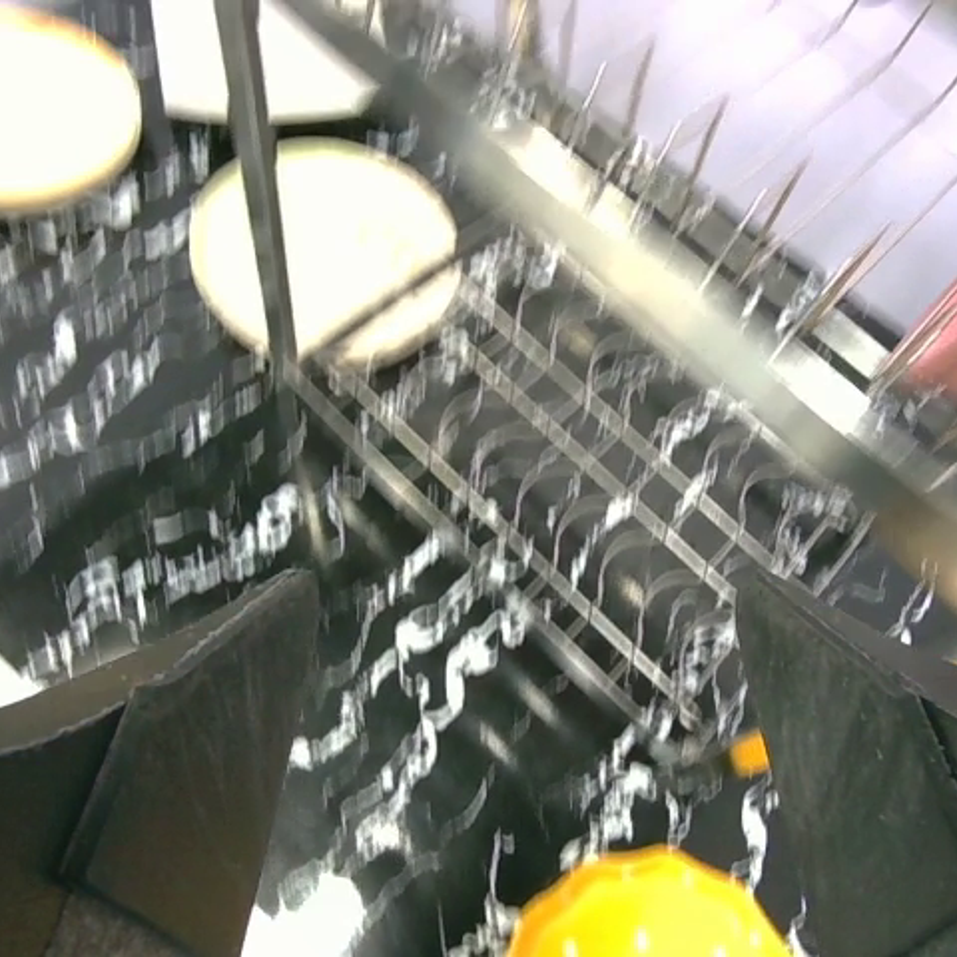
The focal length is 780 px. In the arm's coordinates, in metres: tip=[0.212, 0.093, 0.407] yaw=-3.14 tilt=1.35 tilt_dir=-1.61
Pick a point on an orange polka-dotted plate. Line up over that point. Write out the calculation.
Orange polka-dotted plate: pixel (652, 902)
Going straight down, the gripper lands at: (425, 801)
Error right in the picture ≈ 0.137 m
Error up in the picture ≈ -0.058 m
Picture right, in the arm's axes = (cos(yaw), sin(yaw)) = (cos(-3.14), sin(-3.14)) = (-1.000, -0.002)
Picture up, in the arm's axes = (-sin(yaw), cos(yaw)) = (0.002, -1.000)
Move = error right · picture right + error up · picture up = 0.137 · (-1.000, -0.002) + (-0.058) · (0.002, -1.000) = (-0.137, 0.058) m
New position = tip + move = (0.212, 0.093) + (-0.137, 0.058) = (0.075, 0.151) m
Distance to move = √((-0.137)² + 0.058²) = 0.149 m
Lined up before moving (within 0.02 m)? 0.149 ≥ 0.02, so no
